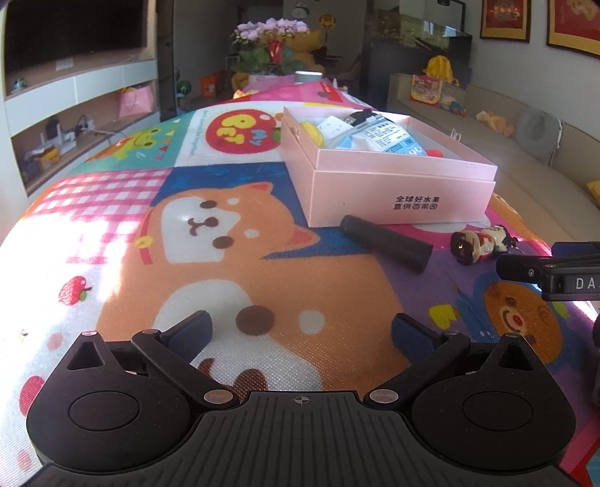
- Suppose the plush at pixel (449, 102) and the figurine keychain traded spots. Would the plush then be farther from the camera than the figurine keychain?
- no
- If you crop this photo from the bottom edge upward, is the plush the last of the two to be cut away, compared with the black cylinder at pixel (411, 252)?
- yes
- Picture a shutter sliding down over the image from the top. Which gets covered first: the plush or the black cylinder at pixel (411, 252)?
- the plush
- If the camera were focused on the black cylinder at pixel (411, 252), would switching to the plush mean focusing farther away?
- yes
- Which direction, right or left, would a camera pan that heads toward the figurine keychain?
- right
